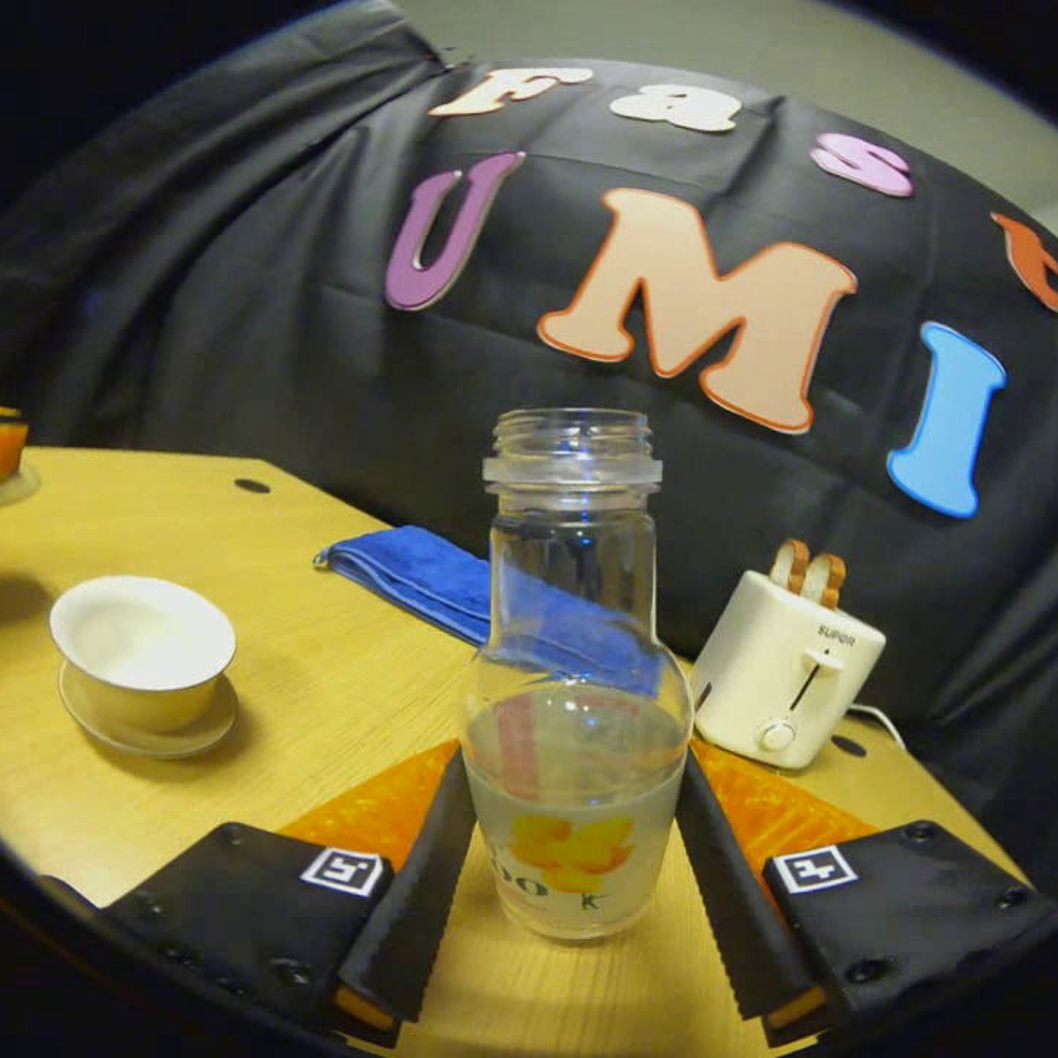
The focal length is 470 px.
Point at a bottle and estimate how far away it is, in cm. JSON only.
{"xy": [575, 617], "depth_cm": 9.4}
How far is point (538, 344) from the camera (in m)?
0.547
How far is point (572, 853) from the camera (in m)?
0.088
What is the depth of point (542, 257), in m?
0.520
